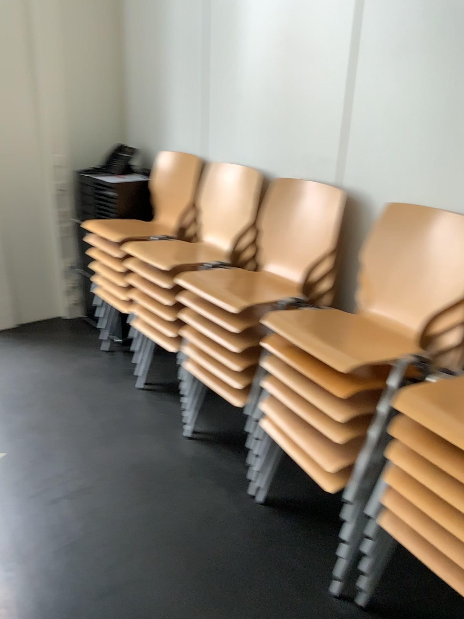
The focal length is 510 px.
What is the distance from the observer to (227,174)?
2.54m

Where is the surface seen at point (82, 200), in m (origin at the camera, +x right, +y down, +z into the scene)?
(-0.97, -0.67, 3.36)

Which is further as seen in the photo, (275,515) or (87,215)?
(87,215)

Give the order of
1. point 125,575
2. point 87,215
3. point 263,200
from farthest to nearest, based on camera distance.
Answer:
point 87,215 > point 263,200 > point 125,575

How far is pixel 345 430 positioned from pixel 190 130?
6.35ft

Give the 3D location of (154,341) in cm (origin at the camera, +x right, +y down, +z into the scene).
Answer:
(-38, 19, 253)

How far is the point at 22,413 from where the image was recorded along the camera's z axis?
2.62 meters

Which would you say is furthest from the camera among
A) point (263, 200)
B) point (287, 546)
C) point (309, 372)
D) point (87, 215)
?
point (87, 215)

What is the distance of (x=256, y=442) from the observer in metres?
2.10

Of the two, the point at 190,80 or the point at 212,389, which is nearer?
the point at 212,389

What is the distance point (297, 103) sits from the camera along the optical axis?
2223 mm

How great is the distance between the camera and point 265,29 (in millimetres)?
2176

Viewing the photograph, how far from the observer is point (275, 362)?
181 centimetres

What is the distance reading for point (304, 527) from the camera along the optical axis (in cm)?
202

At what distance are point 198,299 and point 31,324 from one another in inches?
78.3

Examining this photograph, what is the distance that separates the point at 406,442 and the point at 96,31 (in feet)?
10.1

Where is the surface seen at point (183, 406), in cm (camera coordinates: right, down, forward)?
(-23, 50, 247)

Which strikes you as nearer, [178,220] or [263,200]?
[263,200]

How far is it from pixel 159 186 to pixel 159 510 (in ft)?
5.76

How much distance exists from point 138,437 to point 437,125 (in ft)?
6.06

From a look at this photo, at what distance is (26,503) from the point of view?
6.75ft

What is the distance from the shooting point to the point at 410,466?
138cm

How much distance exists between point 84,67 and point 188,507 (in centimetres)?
271
